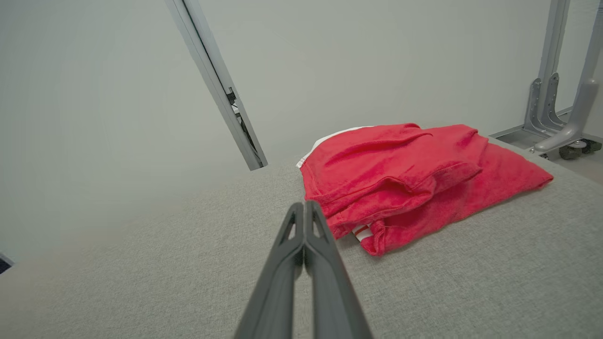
Distance, the spot at 549,76 to the spot at 303,137?
1) 125.2cm 2) 84.7cm 3) 38.8cm 4) 57.3cm
2)
From this vantage point, how far off is the spot at 279,147?
1) 108.9cm 2) 55.3cm 3) 39.4cm 4) 77.6cm
4)
Tell me the distance between the spot at 279,147 and the spot at 212,71.
1) 14.3cm 2) 29.3cm
2)
Which one is closer to the lens, the spot at 264,193 or the spot at 303,137, in this image?
1) the spot at 303,137 2) the spot at 264,193
2)
Find the distance between the spot at 134,105 and the camera.
1) 131.4cm 2) 66.4cm 3) 515.4cm 4) 260.3cm
2)
How far from the spot at 69,75 is the spot at 134,105?
1) 10.7cm 2) 17.9cm
2)
